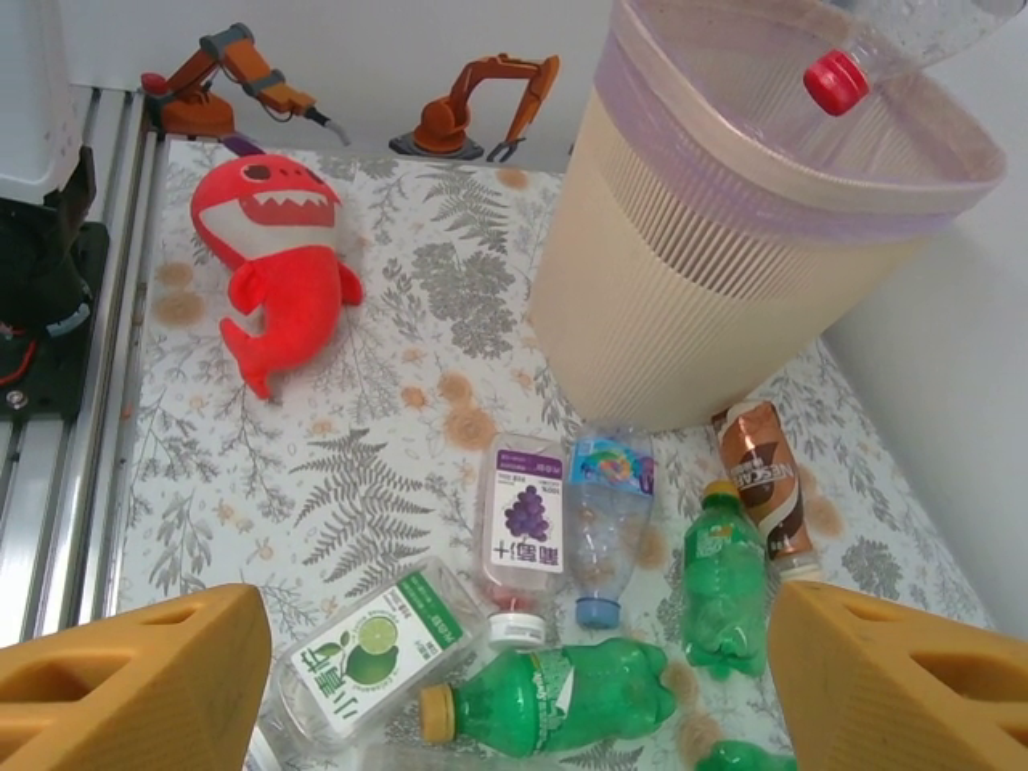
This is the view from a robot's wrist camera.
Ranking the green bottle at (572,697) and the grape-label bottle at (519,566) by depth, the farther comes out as the grape-label bottle.
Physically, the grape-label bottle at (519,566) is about 0.156 metres in length.
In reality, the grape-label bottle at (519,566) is 0.062 metres wide.
